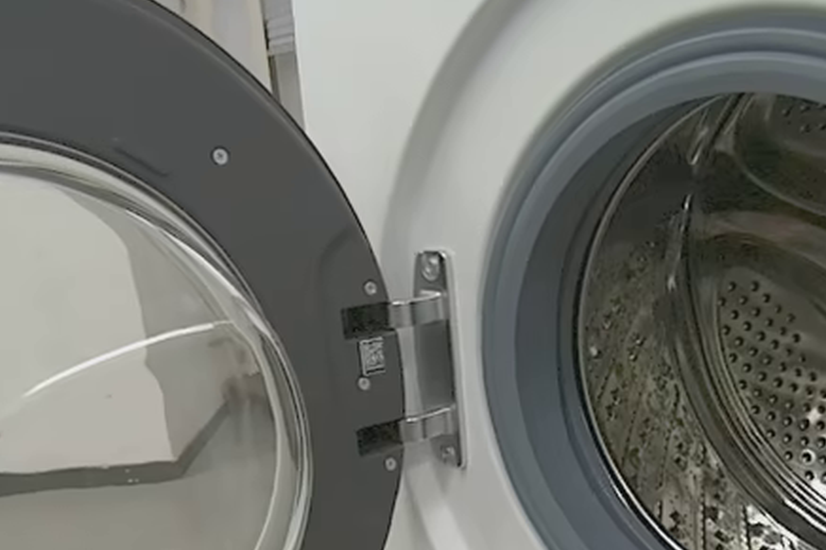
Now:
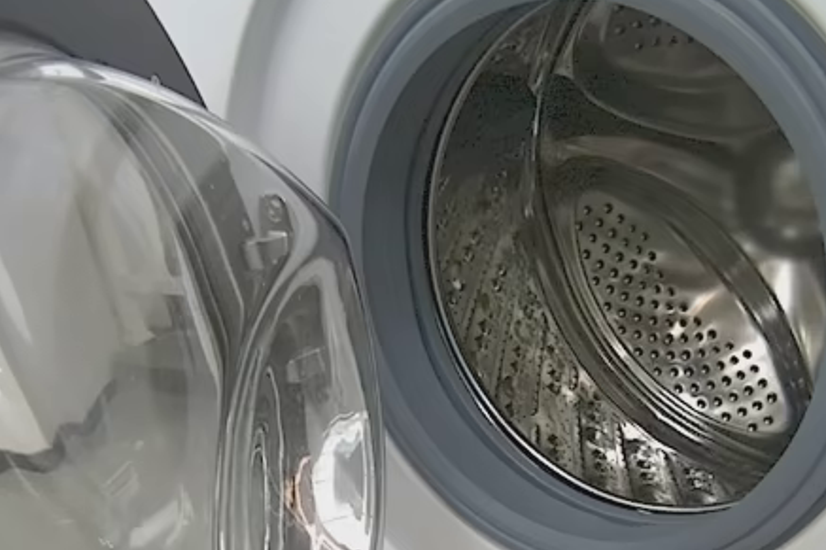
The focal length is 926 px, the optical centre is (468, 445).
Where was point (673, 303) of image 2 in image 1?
[814, 388]
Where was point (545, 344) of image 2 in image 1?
[675, 418]
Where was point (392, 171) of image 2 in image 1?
[554, 242]
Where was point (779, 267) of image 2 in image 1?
out of view
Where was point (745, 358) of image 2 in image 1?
out of view
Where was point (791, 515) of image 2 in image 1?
out of view
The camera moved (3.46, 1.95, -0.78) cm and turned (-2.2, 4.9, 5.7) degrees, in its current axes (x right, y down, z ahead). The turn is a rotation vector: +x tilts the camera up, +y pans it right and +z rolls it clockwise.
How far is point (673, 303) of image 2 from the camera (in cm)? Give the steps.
Match in image 1: (814, 388)
Lens distortion: small
Corrected for the turn = (814, 388) rotated by (2.2, -4.9, -5.7) degrees = (719, 325)
Parallax in x = 719 − 673 = 46 px
Pixels from centre = 719 − 468 = 251 px
Depth = (focal length × move right − pixels from centre × move ahead) ÷ parallax = (926 × 3.46 − 251 × (-0.78)) ÷ 46 = (3203.96 − (-195.78)) ÷ 46 = 3399.74 ÷ 46 = 73.9 cm
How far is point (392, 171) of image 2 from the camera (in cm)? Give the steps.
Match in image 1: (554, 242)
Lens distortion: small
Corrected for the turn = (554, 242) rotated by (2.2, -4.9, -5.7) degrees = (453, 202)
Parallax in x = 453 − 392 = 61 px
Pixels from centre = 453 − 468 = -15 px
Depth = (focal length × move right − pixels from centre × move ahead) ÷ parallax = (926 × 3.46 − (-15) × (-0.78)) ÷ 61 = (3203.96 − 11.7) ÷ 61 = 3192.26 ÷ 61 = 52.3 cm
